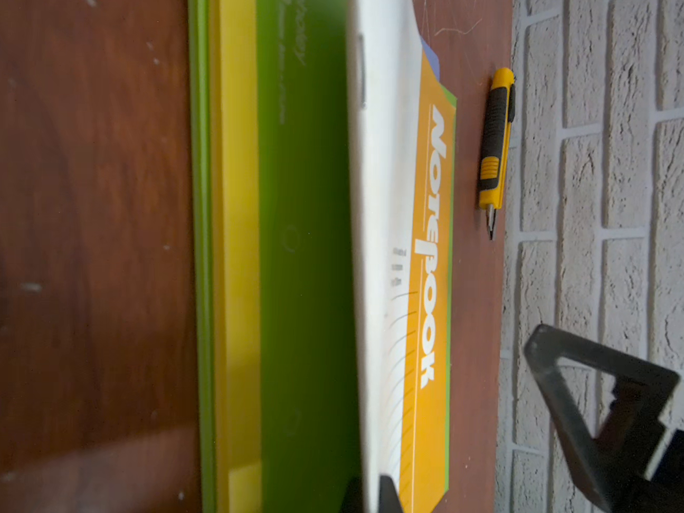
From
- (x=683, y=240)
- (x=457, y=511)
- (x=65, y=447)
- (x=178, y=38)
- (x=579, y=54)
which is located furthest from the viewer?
(x=579, y=54)

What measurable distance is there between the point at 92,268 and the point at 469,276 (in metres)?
0.262

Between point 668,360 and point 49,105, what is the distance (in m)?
0.513

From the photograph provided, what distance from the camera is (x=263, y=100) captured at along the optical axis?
92mm

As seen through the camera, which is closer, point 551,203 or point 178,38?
point 178,38

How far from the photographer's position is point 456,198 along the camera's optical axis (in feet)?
0.837

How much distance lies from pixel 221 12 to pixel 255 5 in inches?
0.44

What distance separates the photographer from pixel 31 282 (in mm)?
65

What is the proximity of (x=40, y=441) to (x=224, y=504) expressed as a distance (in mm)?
39

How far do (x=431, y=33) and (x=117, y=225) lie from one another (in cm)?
20.9

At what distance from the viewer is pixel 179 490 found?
0.275 feet

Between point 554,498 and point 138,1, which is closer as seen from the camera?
point 138,1

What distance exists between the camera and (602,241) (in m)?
0.397

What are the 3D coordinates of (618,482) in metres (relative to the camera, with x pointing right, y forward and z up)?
(0.122, 0.138, -0.093)

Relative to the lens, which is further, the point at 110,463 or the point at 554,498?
the point at 554,498

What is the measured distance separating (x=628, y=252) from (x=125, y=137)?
481mm

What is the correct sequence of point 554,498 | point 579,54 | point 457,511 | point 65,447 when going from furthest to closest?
point 579,54, point 554,498, point 457,511, point 65,447

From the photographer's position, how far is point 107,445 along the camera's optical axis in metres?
0.073

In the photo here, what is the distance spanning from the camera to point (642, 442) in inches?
5.72

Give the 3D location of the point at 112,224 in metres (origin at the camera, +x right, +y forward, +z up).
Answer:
(-0.045, 0.076, 0.006)

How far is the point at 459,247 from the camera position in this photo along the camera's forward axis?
0.854ft

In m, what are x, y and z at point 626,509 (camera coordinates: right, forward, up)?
(0.120, 0.130, -0.099)

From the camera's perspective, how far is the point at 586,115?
42.4cm
